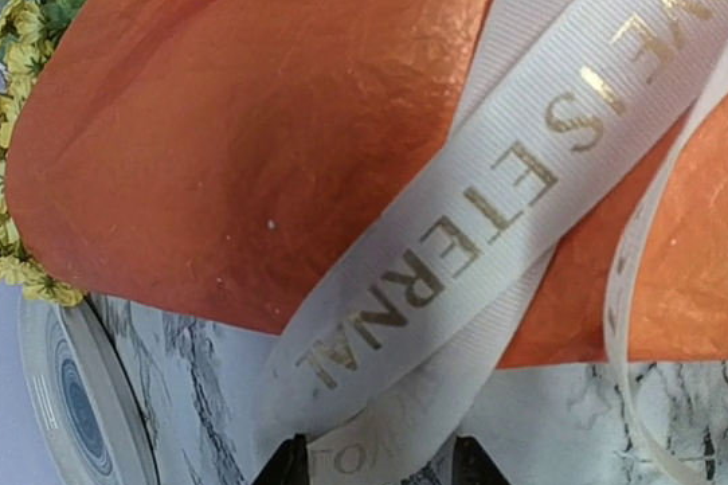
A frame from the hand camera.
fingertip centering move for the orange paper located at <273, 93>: left 0.019 metres, up 0.076 metres
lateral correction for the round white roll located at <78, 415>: left 0.201 metres
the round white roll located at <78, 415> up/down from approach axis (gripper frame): down 0.132 metres
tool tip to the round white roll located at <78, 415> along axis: 0.103 metres
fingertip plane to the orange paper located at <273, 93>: 0.017 metres
